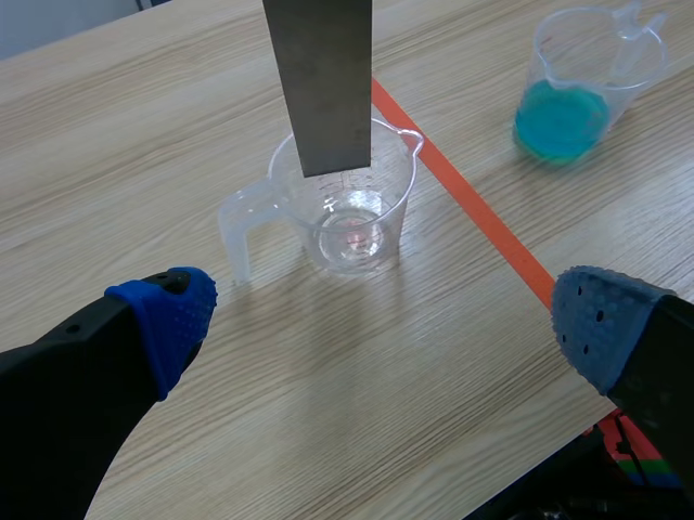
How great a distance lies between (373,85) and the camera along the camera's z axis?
42.2cm

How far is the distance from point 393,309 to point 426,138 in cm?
17.1

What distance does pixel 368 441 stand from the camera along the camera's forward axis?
0.911ft

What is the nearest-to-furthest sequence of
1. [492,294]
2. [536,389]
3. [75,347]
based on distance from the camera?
[75,347] < [536,389] < [492,294]

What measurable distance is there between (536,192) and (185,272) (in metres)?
0.330

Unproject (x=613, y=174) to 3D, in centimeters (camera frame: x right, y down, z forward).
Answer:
(22.5, -8.0, 36.3)

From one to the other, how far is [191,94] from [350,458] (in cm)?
37.1

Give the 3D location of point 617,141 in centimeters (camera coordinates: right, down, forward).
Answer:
(24.0, -11.4, 37.9)

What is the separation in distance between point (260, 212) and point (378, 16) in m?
0.331

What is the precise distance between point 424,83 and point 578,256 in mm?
222

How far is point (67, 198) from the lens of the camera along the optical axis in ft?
1.224

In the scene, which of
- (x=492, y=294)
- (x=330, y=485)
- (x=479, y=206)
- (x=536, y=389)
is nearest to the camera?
(x=330, y=485)

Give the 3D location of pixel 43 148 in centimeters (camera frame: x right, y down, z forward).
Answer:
(-29.1, -11.3, 40.0)

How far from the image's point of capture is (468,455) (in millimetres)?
271

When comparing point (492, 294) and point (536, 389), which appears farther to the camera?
point (492, 294)

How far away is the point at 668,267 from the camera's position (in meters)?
0.322

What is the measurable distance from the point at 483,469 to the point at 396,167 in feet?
0.686

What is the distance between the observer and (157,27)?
1.561 ft

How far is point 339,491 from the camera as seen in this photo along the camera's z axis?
26.5 centimetres

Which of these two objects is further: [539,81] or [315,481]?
[539,81]

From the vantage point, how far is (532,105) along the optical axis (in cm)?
34.2

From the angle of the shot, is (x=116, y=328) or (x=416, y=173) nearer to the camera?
(x=116, y=328)

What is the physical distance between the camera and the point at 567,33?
0.339 meters
